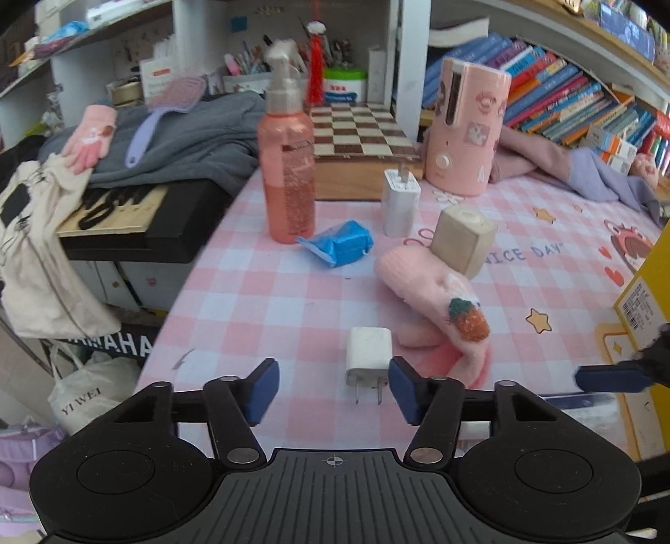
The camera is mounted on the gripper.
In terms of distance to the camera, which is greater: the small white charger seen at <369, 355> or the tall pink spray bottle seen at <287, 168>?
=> the tall pink spray bottle
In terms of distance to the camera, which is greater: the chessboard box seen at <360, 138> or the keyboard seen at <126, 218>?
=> the chessboard box
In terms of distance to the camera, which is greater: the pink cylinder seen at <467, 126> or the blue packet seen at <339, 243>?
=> the pink cylinder
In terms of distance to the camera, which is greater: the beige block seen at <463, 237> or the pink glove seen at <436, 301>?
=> the beige block
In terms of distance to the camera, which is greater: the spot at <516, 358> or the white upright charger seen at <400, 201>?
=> the white upright charger seen at <400, 201>
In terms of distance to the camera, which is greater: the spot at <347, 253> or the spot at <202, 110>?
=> the spot at <202, 110>
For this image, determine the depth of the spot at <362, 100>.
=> 0.494 meters
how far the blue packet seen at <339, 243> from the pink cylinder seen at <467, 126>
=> 0.204 meters
